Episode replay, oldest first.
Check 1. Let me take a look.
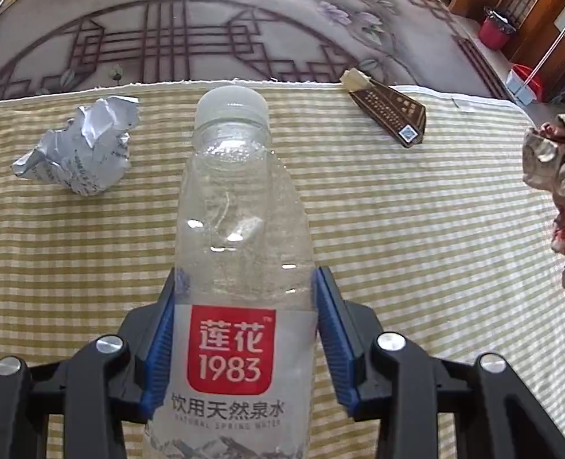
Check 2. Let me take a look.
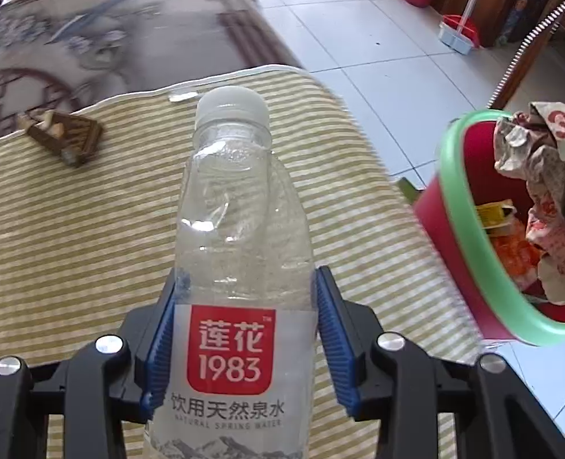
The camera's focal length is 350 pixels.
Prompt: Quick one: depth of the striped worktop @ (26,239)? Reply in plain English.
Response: From the viewpoint of this photo, the striped worktop @ (26,239) is 0.243m away.

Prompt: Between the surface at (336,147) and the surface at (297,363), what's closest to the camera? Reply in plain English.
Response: Between the surface at (336,147) and the surface at (297,363), the lens is nearest to the surface at (297,363).

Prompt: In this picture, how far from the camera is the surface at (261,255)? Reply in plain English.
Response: Relative to the camera, the surface at (261,255) sits at a depth of 0.107m.

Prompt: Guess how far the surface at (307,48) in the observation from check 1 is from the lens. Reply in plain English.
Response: The range from the camera to the surface at (307,48) in the observation from check 1 is 0.333m.

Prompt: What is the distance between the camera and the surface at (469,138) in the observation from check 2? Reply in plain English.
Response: Relative to the camera, the surface at (469,138) in the observation from check 2 sits at a depth of 0.312m.

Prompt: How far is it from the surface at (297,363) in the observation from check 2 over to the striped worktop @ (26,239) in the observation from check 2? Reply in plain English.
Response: Measured in 3D, the distance from the surface at (297,363) in the observation from check 2 to the striped worktop @ (26,239) in the observation from check 2 is 0.264m.

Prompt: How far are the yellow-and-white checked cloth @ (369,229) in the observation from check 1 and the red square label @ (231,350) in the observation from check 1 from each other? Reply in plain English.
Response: In the real scene, the yellow-and-white checked cloth @ (369,229) in the observation from check 1 and the red square label @ (231,350) in the observation from check 1 are separated by 0.191m, point to point.

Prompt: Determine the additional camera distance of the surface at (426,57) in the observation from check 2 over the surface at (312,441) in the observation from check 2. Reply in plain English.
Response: The camera's distance to the surface at (426,57) in the observation from check 2 is greater than its distance to the surface at (312,441) in the observation from check 2 by 1.392m.

